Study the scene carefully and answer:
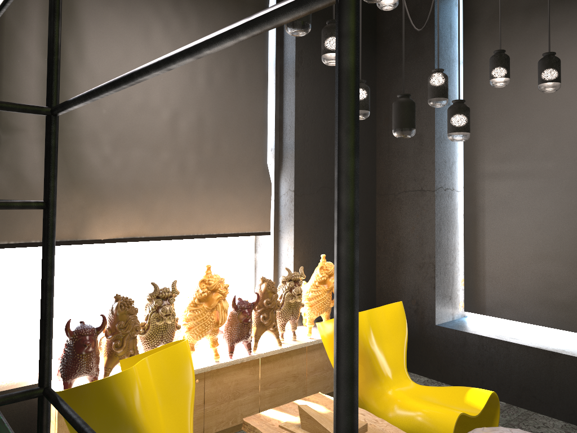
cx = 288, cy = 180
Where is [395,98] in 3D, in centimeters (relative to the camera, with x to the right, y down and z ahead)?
(106, -80, 490)

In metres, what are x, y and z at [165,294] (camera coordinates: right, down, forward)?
(-0.75, 0.69, 3.04)

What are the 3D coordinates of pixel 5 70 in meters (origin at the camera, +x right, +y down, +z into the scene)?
(-1.76, -0.68, 3.09)

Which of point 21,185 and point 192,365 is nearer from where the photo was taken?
point 192,365

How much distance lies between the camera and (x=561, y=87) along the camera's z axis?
415cm

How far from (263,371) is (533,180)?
9.06 feet

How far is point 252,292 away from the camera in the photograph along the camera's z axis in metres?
4.63

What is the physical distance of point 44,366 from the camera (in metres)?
0.59

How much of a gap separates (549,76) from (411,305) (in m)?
2.53

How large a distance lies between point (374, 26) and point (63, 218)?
349 centimetres

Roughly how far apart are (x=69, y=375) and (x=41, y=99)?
5.64 feet

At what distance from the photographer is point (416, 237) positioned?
467cm

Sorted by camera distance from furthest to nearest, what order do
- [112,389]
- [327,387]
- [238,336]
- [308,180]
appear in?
[308,180], [327,387], [238,336], [112,389]

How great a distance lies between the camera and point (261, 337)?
391 cm

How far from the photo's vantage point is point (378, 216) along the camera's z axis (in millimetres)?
5014

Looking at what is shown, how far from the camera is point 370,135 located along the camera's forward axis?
501cm

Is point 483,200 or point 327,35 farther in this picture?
point 483,200

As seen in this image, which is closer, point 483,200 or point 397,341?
point 397,341

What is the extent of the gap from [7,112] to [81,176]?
1.93ft

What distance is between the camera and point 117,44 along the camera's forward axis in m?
3.55

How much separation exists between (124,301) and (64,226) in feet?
2.55

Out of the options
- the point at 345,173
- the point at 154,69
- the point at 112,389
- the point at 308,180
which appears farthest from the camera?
the point at 308,180

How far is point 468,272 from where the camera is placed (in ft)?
15.5
